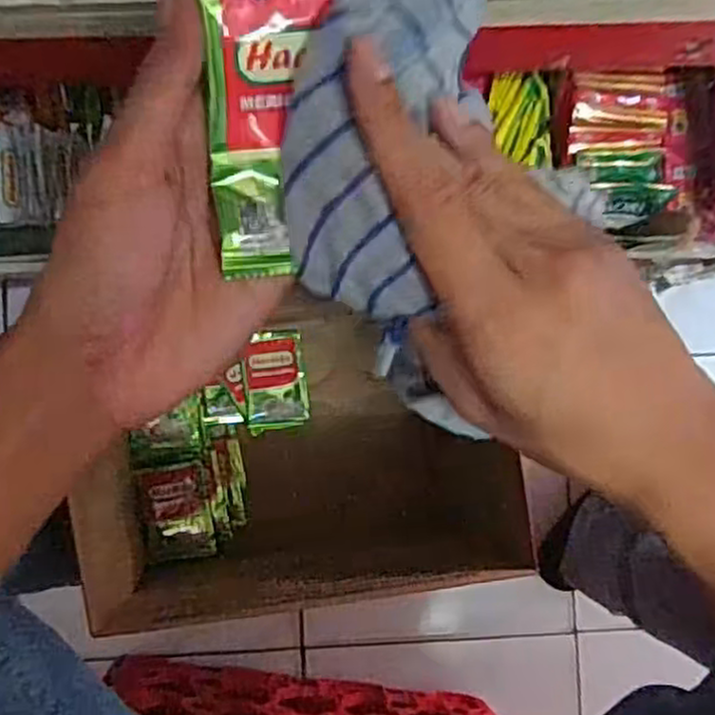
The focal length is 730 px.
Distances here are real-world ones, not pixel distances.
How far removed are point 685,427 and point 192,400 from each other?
22.54 inches

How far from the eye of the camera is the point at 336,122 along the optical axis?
0.251 metres

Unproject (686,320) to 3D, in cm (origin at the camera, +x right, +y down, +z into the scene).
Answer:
(38.2, -3.8, 90.4)

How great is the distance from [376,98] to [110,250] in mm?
96

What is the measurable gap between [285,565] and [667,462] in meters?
0.563

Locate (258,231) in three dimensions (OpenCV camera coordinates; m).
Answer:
(-0.036, -0.043, 0.261)

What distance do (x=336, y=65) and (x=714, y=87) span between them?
0.630 meters

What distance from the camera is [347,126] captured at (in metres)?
0.251

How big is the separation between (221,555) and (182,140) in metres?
0.570

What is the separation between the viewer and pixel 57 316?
22.9 cm

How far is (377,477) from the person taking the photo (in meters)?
0.764

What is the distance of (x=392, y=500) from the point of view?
0.755 m

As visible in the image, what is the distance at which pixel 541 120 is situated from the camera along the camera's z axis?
2.320ft

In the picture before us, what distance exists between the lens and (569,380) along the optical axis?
247 mm

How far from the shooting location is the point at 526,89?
70.8cm

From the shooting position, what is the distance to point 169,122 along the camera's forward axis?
0.233 meters

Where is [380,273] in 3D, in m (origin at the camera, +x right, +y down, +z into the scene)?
(0.007, -0.028, 0.263)
